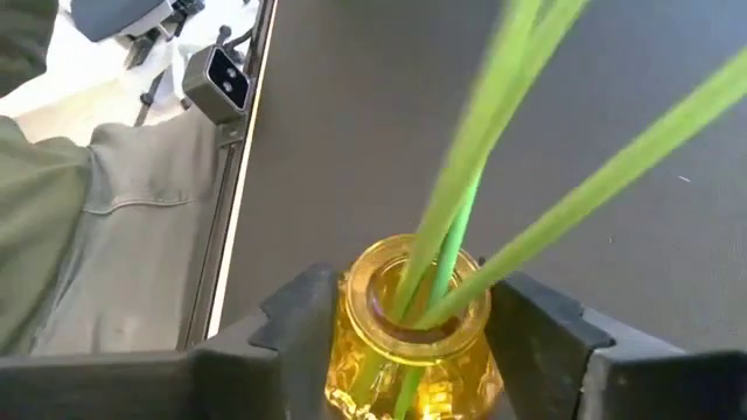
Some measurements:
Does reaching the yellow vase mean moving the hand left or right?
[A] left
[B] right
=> A
